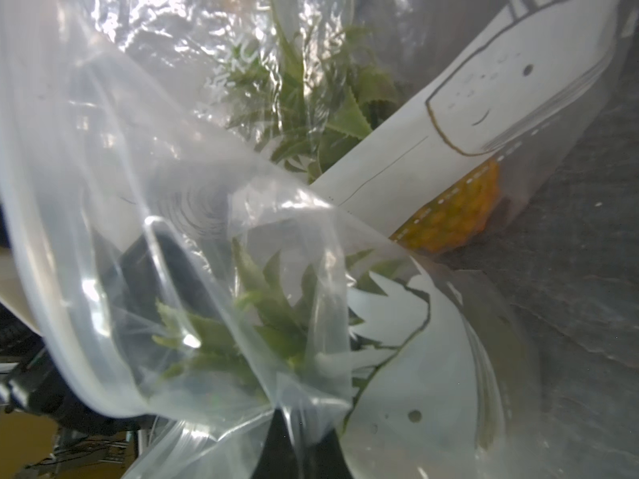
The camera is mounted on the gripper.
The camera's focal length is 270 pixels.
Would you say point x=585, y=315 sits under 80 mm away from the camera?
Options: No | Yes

No

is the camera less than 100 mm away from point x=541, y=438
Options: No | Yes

No

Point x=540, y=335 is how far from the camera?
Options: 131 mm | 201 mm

201 mm

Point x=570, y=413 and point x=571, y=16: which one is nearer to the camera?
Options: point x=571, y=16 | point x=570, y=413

point x=571, y=16

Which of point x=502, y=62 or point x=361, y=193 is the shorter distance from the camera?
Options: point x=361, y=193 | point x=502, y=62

point x=502, y=62

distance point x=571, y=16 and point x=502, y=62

23 mm

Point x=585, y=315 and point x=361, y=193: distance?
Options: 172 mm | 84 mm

172 mm

